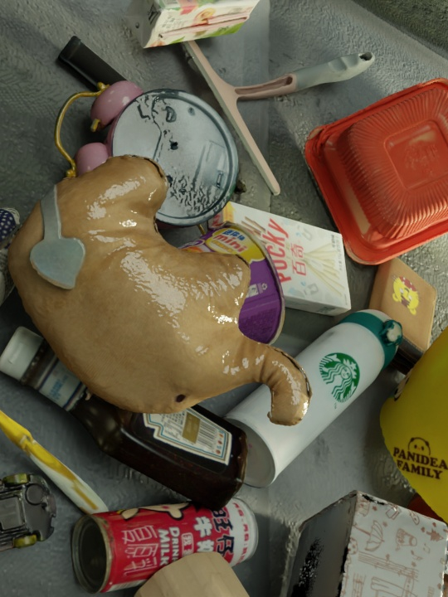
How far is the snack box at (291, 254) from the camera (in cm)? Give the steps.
Edge pixels: (207, 226), (346, 268)
Real size across the line of sight: about 14.1 cm
Size in the image = sqrt((346 - 207)^2 + (268 - 226)^2) = 145 px
Focal length: about 760 px
Distance = focal length * real size / size in the image = 760 * 14.1 / 145 = 73.9 cm
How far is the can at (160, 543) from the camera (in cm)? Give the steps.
Edge pixels: (71, 557), (257, 530)
Real size across the line of sight: about 13.8 cm
Size in the image = sqrt((257 - 71)^2 + (557 - 530)^2) = 188 px
Distance = focal length * real size / size in the image = 760 * 13.8 / 188 = 55.8 cm
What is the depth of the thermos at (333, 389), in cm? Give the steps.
Edge pixels: (244, 482), (401, 327)
Real size across the line of sight: about 19.9 cm
Size in the image = sqrt((401 - 244)^2 + (482 - 327)^2) = 221 px
Distance = focal length * real size / size in the image = 760 * 19.9 / 221 = 68.4 cm
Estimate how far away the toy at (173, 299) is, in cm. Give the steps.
Edge pixels: (63, 178), (290, 426)
Real size across the line of sight: about 22.8 cm
Size in the image = sqrt((290 - 63)^2 + (426 - 178)^2) = 336 px
Distance = focal length * real size / size in the image = 760 * 22.8 / 336 = 51.6 cm
